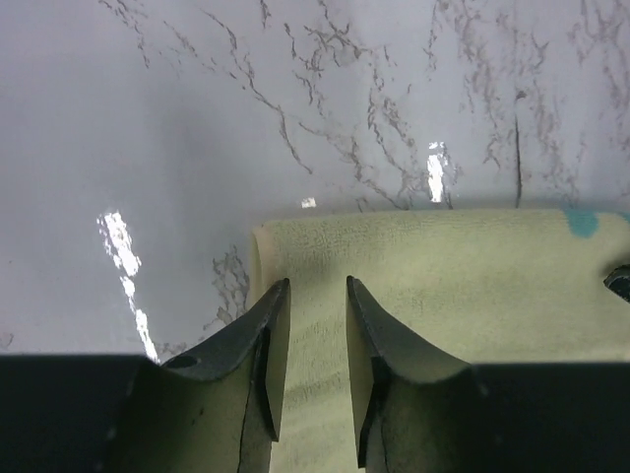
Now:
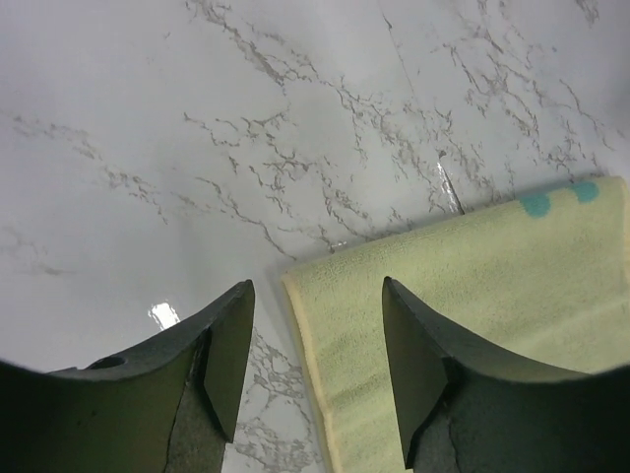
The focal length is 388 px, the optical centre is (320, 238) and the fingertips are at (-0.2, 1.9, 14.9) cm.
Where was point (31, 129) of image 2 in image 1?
out of view
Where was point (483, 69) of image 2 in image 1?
[601, 3]
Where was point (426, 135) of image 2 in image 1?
[511, 64]
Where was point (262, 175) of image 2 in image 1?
[298, 43]
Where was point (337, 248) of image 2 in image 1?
[364, 174]
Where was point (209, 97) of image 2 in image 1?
out of view
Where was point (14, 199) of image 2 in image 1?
out of view
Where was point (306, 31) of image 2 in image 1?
out of view
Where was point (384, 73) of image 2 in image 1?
out of view
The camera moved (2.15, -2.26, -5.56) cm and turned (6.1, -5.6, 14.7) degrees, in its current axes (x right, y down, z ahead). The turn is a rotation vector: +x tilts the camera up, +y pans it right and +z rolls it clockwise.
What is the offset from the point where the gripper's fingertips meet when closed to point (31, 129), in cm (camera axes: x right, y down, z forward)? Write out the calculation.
Same point in image 1: out of view, so can't triangulate
Depth by eye ≈ 18.3 cm
Right of the camera ≈ -13.9 cm
Down from the camera ≈ -5.2 cm
From the fingertips = (right, down, depth) - fingertips = (-13.9, -5.2, 18.3) - (-0.2, 1.9, 14.9) = (-13.7, -7.1, 3.4) cm
Between the fingers? no
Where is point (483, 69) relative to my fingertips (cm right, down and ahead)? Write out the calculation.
Same point in image 1: (601, 3)
Lens distortion: small
Without the rotation = (601, 3) rotated by (-6.1, 5.6, -14.7) degrees = (575, -24)
Parallax in y = -24 - 69 = -93 px
Pixels from centre = -24 - 238 = -262 px
Depth = (focal length × move down - pixels from centre × move ahead) / parallax = (388 × (-2.26) - (-262) × (-5.56)) / (-93) = (-876.88 - 1456.72) / (-93) = -2333.6 / (-93) = 25.1 cm
Right of the camera ≈ 10.7 cm
Down from the camera ≈ -11.1 cm
From the fingertips = (right, down, depth) - fingertips = (10.7, -11.1, 25.1) - (-0.2, 1.9, 14.9) = (10.9, -13.0, 10.2) cm
Between the fingers? no
